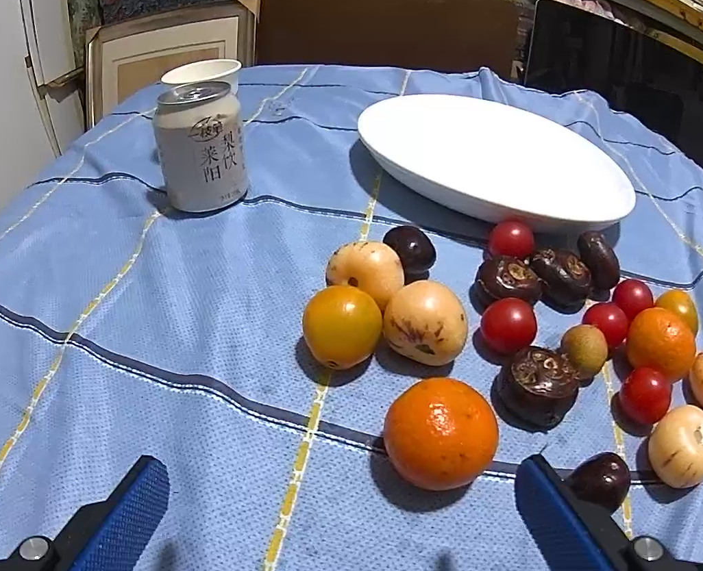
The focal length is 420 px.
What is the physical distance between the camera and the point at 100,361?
19.7 cm

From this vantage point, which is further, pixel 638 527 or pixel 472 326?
pixel 472 326

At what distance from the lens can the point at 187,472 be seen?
15.7 cm

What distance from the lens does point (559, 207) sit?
1.061 ft

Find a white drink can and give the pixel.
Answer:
(201, 147)

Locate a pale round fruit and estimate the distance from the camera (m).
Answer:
[683, 445], 0.142 m

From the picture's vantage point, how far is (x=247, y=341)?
213 mm

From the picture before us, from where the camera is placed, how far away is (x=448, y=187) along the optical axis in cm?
26.7

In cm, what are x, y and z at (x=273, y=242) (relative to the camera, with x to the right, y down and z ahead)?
(-5.1, -2.9, 27.5)

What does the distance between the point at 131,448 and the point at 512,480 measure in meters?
0.174

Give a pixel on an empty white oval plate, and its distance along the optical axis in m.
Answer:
(491, 159), 0.380 m

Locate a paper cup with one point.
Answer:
(203,75)

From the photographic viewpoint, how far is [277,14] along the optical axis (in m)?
1.150

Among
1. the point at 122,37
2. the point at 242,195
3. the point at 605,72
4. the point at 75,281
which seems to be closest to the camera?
the point at 75,281

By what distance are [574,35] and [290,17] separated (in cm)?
267.4

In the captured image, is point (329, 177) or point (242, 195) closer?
point (242, 195)

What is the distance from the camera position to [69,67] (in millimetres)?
1146

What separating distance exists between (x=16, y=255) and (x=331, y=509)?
1.011 feet

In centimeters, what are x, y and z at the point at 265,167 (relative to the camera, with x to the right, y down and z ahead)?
(-7.4, -10.4, 35.3)

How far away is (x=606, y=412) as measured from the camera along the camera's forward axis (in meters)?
0.189

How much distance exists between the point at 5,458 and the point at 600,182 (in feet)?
1.659
